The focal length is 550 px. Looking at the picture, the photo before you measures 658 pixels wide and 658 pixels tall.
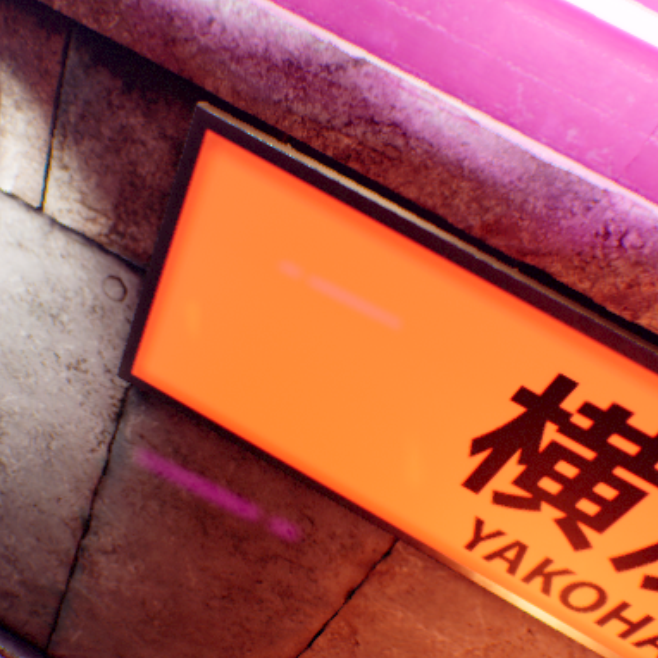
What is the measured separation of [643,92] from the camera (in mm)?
2586

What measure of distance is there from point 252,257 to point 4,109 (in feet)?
5.20

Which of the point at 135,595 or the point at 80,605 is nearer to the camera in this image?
the point at 135,595

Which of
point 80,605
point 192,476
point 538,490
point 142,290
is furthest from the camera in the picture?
point 80,605

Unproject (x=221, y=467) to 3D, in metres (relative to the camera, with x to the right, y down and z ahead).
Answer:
(-0.73, 0.94, 3.60)

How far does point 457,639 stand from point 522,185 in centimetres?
302

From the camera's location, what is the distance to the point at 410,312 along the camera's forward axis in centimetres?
271

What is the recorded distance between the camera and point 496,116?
9.02 feet

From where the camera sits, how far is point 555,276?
8.03 feet

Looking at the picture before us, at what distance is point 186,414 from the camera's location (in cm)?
331

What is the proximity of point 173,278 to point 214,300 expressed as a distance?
258 mm

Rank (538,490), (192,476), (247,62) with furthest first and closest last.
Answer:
(192,476) → (538,490) → (247,62)

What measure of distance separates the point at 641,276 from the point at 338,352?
4.46ft

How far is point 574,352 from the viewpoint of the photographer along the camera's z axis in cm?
259

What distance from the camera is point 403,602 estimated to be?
12.0 feet

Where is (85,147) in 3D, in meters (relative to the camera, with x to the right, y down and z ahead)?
(-1.29, -0.94, 2.91)

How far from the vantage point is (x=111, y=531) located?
4.16 metres

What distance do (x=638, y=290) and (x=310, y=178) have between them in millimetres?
1458

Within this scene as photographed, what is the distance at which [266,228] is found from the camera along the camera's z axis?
2729mm

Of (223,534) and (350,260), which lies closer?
(350,260)

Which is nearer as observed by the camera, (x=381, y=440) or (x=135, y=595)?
(x=381, y=440)

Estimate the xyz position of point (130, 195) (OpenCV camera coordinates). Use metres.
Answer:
(-1.07, -0.70, 2.95)

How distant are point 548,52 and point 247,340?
192cm
